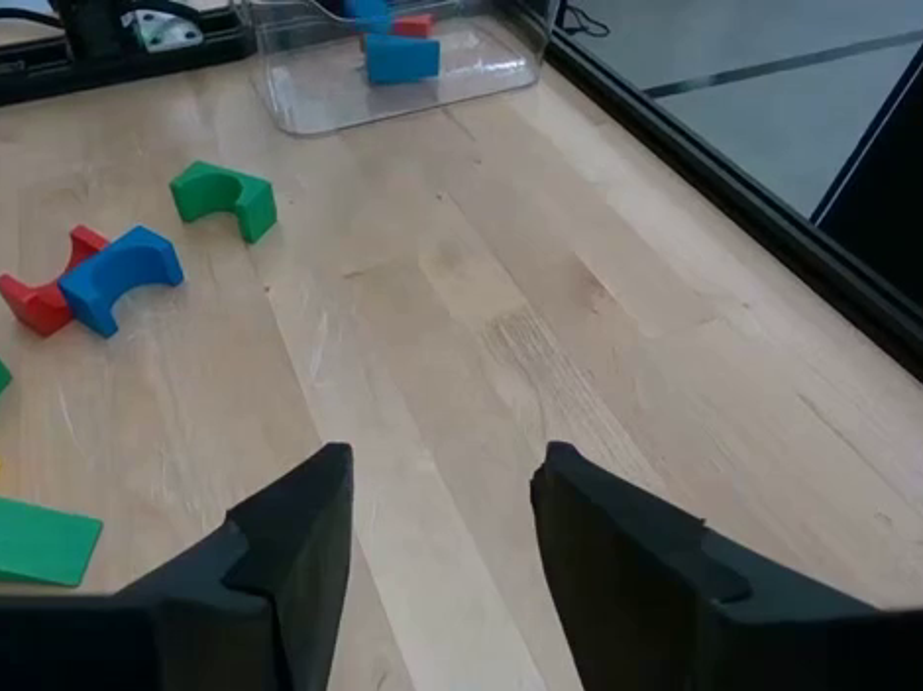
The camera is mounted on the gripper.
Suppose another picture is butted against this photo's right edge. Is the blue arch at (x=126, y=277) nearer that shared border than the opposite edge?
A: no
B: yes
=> A
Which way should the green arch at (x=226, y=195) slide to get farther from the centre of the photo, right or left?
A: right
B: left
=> B
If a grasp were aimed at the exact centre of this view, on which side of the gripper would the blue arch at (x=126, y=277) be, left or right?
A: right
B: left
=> B
